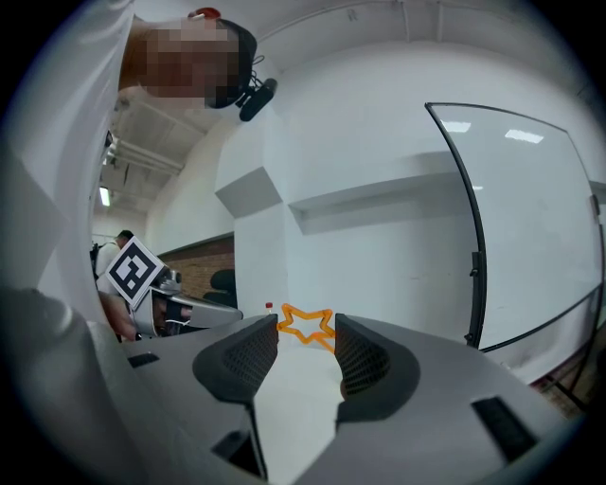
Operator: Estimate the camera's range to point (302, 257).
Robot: 76.6 cm
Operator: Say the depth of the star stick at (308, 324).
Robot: 68.0 cm
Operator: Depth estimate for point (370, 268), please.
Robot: 64.8 cm
